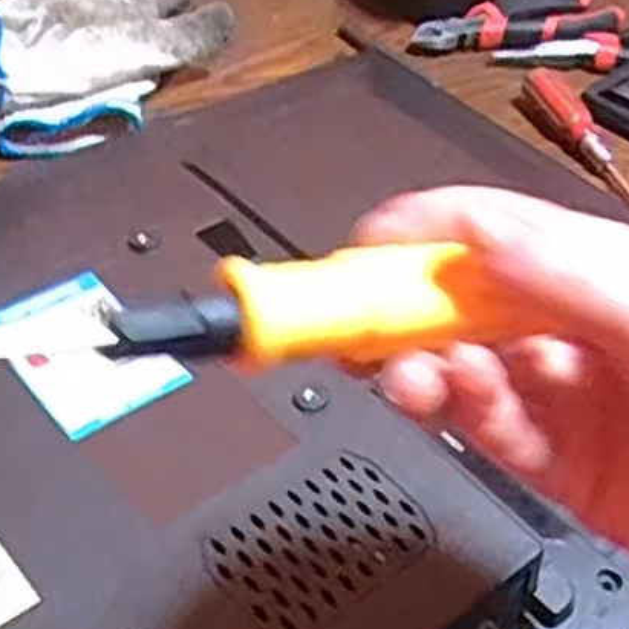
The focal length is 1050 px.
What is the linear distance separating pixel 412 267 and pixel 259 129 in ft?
1.15

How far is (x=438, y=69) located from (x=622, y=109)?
0.12 metres

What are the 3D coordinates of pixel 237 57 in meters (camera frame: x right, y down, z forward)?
(-0.047, -0.157, 0.639)

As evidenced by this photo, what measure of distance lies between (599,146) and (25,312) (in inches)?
13.99

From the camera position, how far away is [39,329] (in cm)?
36.1

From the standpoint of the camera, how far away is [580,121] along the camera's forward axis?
59.2cm

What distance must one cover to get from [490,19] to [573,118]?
0.12 meters

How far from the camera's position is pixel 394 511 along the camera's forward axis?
31.6cm

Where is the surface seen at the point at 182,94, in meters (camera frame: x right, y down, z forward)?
(-0.076, -0.127, 0.604)

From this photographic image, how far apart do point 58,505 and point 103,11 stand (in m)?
0.38

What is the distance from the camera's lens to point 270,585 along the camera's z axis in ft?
0.97

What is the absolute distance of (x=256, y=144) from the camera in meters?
0.54

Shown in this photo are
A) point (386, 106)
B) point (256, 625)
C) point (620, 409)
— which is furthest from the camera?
point (386, 106)

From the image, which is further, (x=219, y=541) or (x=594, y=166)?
(x=594, y=166)

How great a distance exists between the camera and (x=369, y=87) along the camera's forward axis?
568 millimetres

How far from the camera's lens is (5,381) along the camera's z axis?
34.5cm

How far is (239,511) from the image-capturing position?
314mm

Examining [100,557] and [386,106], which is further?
[386,106]

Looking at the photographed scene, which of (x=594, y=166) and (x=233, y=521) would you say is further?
(x=594, y=166)

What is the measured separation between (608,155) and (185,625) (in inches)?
15.88

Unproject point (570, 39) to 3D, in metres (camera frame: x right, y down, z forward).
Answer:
(0.167, -0.180, 0.671)

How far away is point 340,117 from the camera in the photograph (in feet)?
1.79

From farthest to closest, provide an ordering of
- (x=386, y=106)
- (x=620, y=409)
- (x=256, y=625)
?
(x=386, y=106)
(x=256, y=625)
(x=620, y=409)
